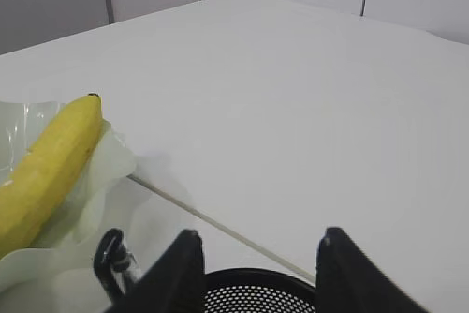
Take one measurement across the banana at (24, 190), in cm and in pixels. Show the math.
Actual size ≈ 3.9 cm
Endpoints: (9, 177), (51, 214)
Size in pixels = √((51 − 9)² + (214 − 177)²) = 56 px
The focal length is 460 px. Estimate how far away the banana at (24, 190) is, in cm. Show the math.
Distance from the camera = focal length × actual size / size in pixels = 460 × 3.9 / 56 = 32.0 cm
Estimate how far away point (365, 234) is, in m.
0.360
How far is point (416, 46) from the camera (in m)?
0.741
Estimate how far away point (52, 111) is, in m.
0.395
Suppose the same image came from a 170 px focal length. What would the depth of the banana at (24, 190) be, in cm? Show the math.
Distance from the camera = focal length × actual size / size in pixels = 170 × 3.9 / 56 = 11.8 cm
